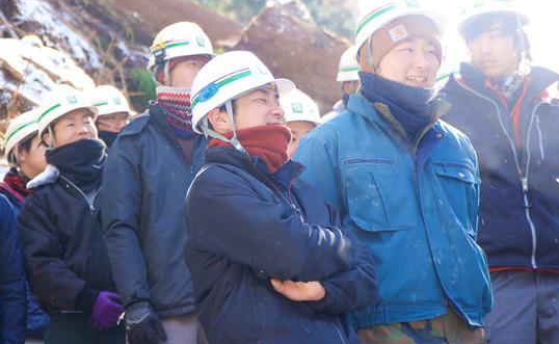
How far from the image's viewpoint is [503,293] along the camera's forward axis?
493 cm

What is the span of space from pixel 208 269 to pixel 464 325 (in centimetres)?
104

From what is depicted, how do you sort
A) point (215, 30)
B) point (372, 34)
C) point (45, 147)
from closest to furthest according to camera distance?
1. point (372, 34)
2. point (45, 147)
3. point (215, 30)

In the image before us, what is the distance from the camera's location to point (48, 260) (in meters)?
5.66

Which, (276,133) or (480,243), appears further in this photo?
(480,243)

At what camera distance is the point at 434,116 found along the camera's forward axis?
13.9 ft

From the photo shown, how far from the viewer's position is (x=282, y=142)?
3.97 m

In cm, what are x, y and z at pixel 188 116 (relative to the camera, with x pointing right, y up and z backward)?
(-48, 29, -532)

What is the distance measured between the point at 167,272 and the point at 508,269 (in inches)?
64.8

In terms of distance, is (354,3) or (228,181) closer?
(228,181)

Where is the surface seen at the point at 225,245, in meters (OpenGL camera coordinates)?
(-0.19, -0.27, -3.70)

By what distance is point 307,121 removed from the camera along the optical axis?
21.6 feet

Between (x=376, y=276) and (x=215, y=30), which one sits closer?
(x=376, y=276)

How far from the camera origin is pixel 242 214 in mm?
3675

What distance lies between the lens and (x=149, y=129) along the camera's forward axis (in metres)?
5.32

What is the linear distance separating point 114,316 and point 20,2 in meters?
6.02

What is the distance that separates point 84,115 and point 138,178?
43.2 inches

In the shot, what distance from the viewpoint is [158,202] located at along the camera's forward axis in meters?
5.15

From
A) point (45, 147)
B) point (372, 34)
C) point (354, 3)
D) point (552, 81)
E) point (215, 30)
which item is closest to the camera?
point (372, 34)

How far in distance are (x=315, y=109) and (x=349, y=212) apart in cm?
269

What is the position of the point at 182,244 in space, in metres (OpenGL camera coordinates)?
(-0.49, -0.37, -5.11)

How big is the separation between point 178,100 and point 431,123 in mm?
1588

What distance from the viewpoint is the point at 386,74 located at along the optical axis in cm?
436
